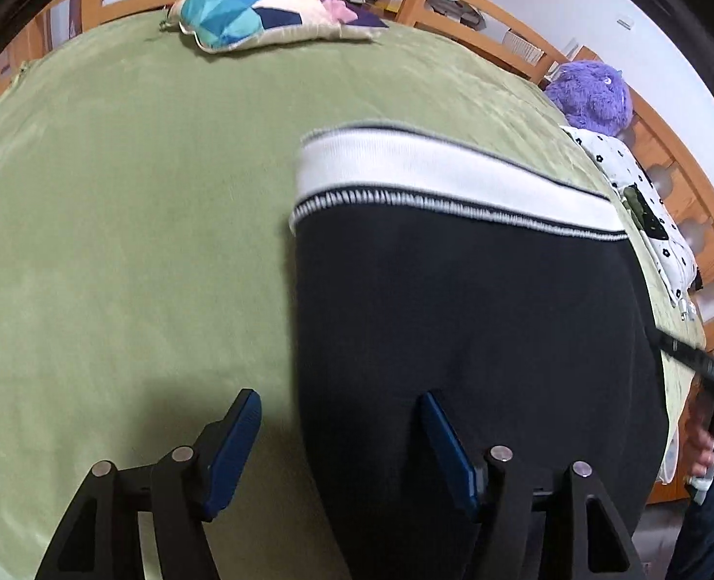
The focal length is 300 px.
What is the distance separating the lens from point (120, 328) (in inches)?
4.75

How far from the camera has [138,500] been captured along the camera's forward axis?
0.173 ft

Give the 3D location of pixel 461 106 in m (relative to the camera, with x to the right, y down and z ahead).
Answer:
(0.168, -0.295, 0.393)

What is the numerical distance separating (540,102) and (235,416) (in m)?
1.23

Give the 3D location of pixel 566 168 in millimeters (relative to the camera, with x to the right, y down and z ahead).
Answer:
(412, -250, 450)

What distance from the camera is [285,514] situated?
0.346ft

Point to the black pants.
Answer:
[468, 331]

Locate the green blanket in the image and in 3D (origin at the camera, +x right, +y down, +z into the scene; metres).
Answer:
(118, 233), at (-0.152, -0.041, 0.146)

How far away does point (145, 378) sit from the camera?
11.4 centimetres

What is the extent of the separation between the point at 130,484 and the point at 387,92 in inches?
17.08

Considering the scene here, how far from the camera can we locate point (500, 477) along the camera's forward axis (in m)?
0.06

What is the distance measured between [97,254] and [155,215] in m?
0.05

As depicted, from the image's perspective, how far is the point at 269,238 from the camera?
17.6cm

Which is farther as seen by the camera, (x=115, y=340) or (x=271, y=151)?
(x=271, y=151)

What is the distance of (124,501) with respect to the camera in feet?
0.16

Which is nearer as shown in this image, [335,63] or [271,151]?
[271,151]

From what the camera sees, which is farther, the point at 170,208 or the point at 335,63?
the point at 335,63

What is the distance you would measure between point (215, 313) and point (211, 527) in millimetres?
107

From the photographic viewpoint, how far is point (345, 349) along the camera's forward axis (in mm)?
111
